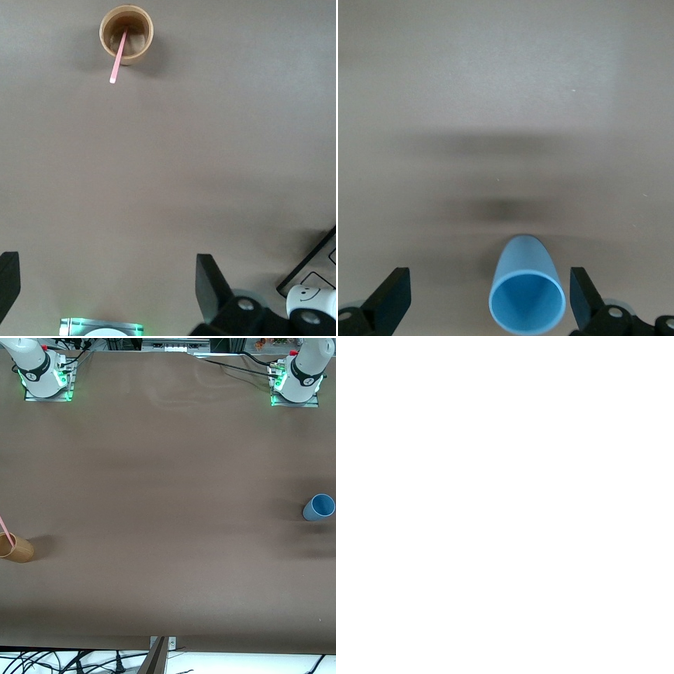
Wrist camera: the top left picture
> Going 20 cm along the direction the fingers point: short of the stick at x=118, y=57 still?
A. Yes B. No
A
